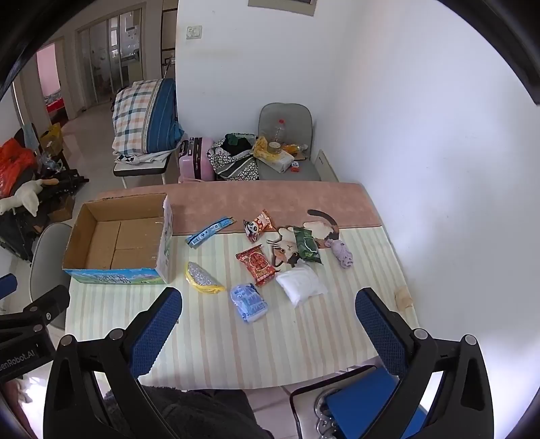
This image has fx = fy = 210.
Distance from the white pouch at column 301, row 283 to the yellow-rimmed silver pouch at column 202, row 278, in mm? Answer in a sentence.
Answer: As the crow flies, the yellow-rimmed silver pouch at column 202, row 278 to the white pouch at column 301, row 283 is 262 mm.
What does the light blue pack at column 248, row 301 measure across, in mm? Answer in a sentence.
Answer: The light blue pack at column 248, row 301 is roughly 70 mm across.
